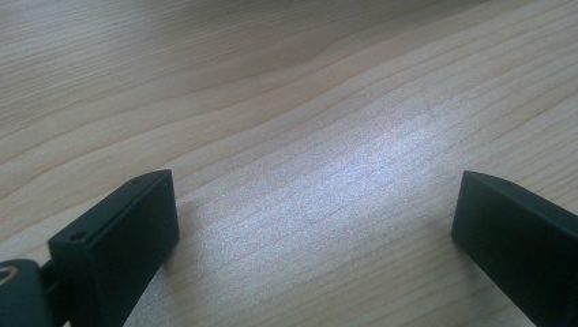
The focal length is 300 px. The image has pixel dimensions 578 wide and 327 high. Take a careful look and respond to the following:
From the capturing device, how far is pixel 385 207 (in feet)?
0.48

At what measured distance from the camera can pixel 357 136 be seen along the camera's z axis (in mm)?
166

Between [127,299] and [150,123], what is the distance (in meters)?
0.12

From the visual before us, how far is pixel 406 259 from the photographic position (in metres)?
0.14

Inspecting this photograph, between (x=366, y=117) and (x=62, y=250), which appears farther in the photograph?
(x=366, y=117)

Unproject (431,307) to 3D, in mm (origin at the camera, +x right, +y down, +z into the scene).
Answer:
(62, 62, 127)

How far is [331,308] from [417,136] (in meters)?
0.10

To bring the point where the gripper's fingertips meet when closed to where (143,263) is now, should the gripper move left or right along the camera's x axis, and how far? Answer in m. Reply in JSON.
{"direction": "left", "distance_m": 0.050}

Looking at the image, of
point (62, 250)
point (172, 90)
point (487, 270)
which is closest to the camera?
point (62, 250)

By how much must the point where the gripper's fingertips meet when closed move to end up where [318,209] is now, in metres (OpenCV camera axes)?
(0.005, 0.015, 0.033)

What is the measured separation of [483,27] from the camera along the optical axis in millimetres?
203

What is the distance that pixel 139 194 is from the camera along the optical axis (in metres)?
0.08

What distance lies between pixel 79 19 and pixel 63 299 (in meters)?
0.23

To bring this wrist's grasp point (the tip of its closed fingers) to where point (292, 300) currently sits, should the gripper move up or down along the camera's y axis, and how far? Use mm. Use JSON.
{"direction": "down", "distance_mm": 52}

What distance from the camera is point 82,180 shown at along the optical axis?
0.504ft

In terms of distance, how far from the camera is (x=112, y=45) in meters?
0.20

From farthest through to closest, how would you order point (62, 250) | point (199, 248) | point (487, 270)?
point (199, 248), point (487, 270), point (62, 250)

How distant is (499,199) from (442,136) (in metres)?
0.09

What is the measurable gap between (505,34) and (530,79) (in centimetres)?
3.8

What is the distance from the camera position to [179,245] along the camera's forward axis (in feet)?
0.43

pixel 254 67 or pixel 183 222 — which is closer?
pixel 183 222

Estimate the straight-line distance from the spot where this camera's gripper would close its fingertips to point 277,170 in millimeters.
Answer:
46

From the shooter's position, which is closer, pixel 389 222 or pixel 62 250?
pixel 62 250

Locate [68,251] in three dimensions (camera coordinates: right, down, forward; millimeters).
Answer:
(-47, 19, 62)

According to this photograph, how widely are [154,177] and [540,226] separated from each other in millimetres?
106

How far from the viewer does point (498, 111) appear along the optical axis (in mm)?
174

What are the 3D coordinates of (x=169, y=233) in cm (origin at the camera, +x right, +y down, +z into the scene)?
(-4.0, 2.3, 9.9)
